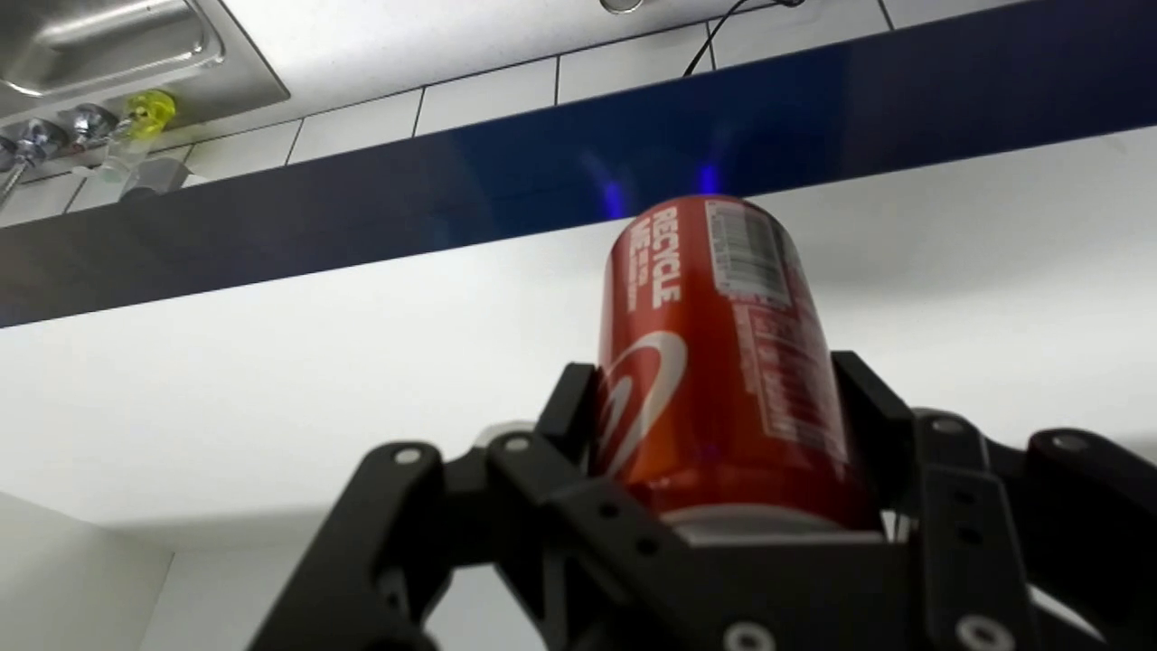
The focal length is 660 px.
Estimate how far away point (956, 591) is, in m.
0.07
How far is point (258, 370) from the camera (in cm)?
31.7
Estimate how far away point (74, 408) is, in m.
0.35
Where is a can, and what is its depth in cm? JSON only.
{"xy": [720, 444], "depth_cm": 11.9}
